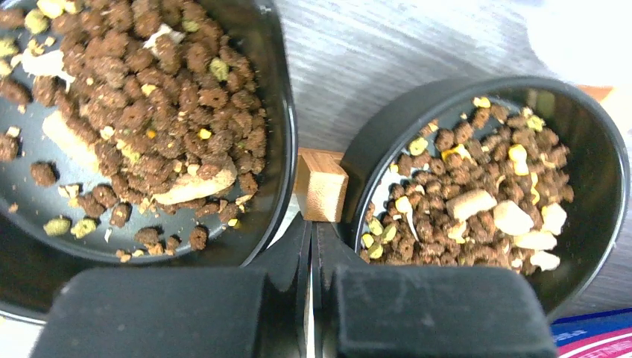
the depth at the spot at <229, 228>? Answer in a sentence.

It's 15 centimetres away.

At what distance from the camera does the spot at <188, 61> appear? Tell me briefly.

Close to 13 centimetres.

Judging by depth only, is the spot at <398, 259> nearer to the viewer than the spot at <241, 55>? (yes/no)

No

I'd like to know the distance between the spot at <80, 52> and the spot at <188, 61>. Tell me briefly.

approx 4 centimetres

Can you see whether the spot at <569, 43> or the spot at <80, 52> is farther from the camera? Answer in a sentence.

I think the spot at <569, 43>.

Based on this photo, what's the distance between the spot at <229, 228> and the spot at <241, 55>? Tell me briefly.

About 8 centimetres.

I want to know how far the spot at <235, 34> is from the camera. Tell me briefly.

13 centimetres from the camera.

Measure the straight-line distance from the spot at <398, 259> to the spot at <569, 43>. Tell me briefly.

Looks like 15 centimetres.

